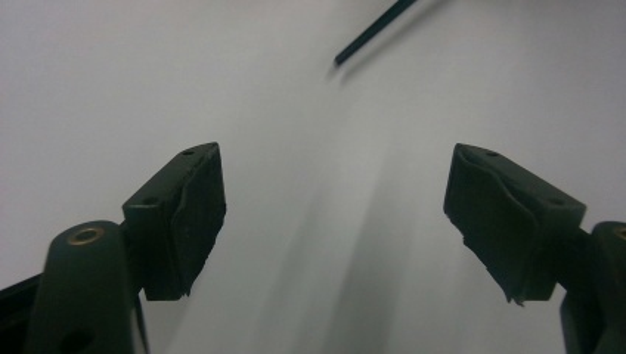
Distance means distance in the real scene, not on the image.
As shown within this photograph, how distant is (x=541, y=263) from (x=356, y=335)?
0.07 m

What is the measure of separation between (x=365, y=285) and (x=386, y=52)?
131 millimetres

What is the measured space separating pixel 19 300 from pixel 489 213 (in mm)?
108

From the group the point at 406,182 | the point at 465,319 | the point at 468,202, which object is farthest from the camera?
the point at 406,182

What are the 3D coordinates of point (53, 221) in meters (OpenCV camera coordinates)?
(-0.117, 0.021, 0.144)

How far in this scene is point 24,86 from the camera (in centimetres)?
18.2

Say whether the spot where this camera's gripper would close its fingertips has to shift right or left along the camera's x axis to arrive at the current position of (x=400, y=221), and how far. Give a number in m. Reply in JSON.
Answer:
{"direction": "right", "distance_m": 0.028}

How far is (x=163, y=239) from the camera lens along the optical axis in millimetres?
72

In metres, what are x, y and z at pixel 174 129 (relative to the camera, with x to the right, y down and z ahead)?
(-0.071, -0.025, 0.165)

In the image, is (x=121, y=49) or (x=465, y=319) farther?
(x=121, y=49)

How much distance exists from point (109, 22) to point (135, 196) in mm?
191

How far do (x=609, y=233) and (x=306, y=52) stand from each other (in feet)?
0.53

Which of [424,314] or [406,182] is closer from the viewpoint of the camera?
[424,314]

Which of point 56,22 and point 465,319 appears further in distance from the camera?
point 56,22

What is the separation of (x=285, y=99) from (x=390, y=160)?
64mm

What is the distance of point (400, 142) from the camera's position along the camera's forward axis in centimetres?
15.7

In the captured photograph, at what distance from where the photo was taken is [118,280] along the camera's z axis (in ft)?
0.19

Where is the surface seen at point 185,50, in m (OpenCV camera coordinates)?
(-0.076, -0.075, 0.191)

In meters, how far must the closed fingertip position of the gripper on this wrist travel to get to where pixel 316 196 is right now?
0.03

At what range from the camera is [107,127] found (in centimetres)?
16.7

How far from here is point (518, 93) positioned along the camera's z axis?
0.555ft

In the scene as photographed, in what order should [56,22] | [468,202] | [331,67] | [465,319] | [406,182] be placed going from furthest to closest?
1. [56,22]
2. [331,67]
3. [406,182]
4. [465,319]
5. [468,202]

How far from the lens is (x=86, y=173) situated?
15.5 centimetres

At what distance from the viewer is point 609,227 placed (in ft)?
0.22

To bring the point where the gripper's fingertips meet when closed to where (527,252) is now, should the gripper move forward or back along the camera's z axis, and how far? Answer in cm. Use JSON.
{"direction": "back", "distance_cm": 4.0}

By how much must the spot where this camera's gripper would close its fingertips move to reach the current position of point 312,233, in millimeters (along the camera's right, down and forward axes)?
(-10, 18, 26)

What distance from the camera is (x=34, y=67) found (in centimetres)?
18.9
